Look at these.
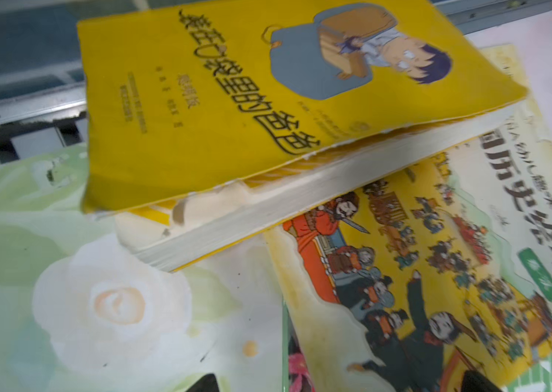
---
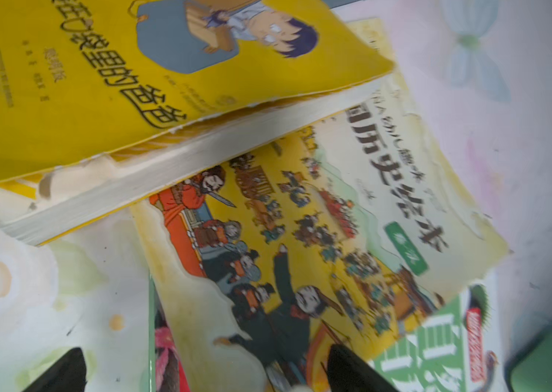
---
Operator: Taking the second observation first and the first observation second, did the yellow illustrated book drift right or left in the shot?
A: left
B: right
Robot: B
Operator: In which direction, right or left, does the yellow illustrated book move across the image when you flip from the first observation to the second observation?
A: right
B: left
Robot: B
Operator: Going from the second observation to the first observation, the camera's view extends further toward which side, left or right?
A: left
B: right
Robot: A
